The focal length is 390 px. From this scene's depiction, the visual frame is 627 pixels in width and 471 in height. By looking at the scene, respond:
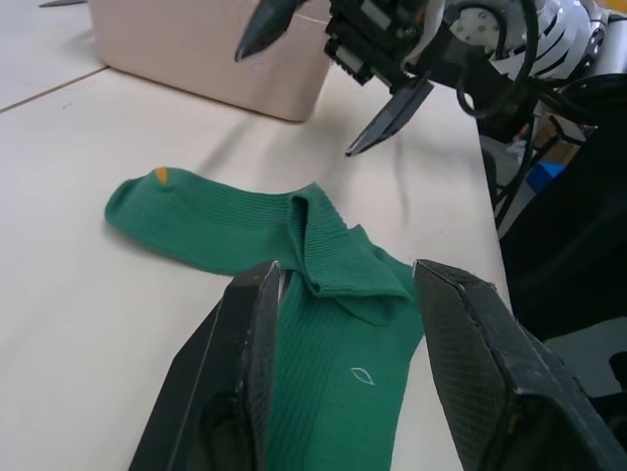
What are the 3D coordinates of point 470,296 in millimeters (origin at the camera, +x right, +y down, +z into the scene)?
(29, 12, 71)

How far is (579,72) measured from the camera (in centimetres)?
34.0

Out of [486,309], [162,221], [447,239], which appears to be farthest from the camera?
[447,239]

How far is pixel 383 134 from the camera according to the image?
10.21 inches

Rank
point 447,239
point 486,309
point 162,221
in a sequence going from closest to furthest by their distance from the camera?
point 486,309 < point 162,221 < point 447,239

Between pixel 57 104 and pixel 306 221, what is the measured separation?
235 mm

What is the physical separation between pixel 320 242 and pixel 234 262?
51mm

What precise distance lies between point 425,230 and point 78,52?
373 mm

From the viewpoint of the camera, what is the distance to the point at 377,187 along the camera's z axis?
342mm

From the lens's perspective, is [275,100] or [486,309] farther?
[275,100]

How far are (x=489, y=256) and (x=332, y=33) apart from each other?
0.215 m

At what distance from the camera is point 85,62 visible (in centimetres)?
36.7

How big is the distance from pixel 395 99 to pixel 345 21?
58 millimetres

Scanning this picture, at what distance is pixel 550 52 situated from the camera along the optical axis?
315 millimetres

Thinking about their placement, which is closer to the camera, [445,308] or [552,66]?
[445,308]

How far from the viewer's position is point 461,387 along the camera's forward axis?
2.75 inches

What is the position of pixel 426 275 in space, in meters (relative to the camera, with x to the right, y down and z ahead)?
(0.026, 0.009, 0.089)

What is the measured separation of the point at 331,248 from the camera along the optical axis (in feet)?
0.756

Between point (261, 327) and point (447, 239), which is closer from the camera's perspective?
point (261, 327)

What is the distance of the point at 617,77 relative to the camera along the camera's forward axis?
325 millimetres

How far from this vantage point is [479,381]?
0.064 metres

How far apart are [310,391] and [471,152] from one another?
37.6cm

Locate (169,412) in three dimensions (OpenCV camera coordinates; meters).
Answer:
(-0.021, 0.026, 0.057)
